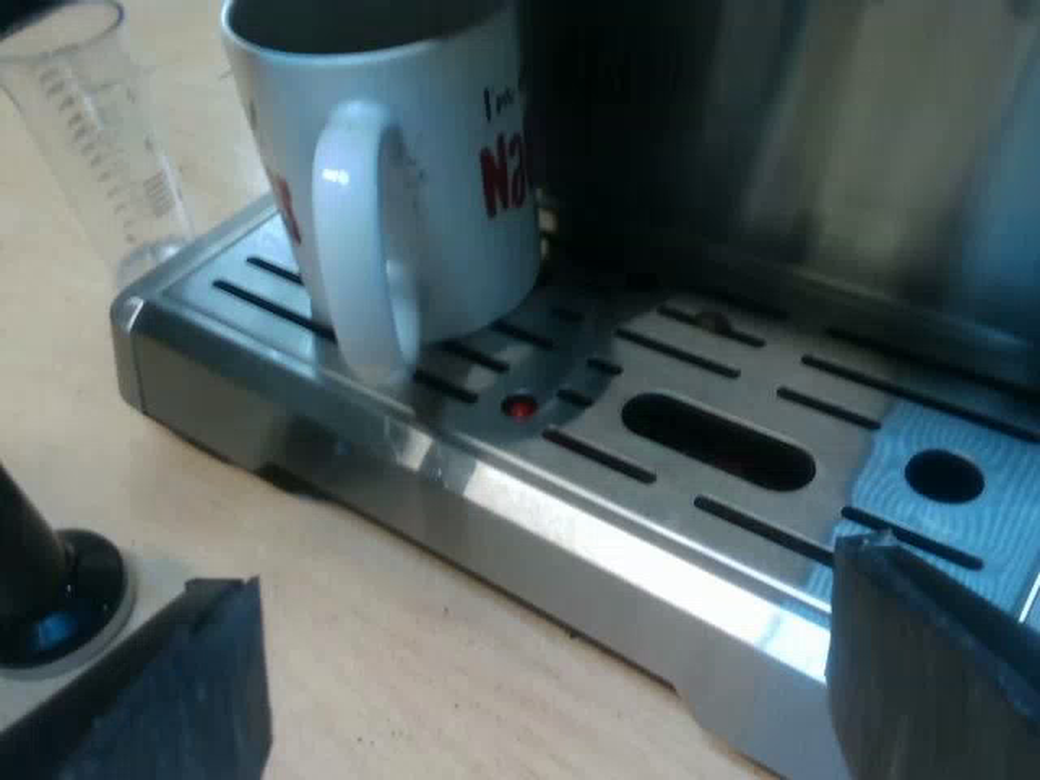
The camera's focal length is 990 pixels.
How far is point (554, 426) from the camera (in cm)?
28.8
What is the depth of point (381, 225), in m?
0.24
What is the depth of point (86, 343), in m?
0.42
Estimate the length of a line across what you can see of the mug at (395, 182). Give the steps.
Actual span ≈ 7.4 cm
Edges: (275, 194), (528, 170)
Span in the image = √((528 − 275)² + (194 − 170)²) = 254 px
